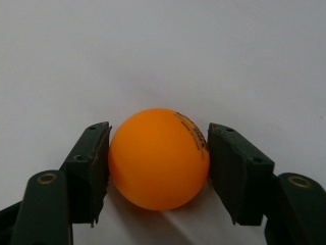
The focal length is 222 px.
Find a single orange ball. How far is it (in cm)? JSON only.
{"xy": [158, 158], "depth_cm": 7.0}
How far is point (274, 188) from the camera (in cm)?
6.3
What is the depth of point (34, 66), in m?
0.14
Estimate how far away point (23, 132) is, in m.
0.12
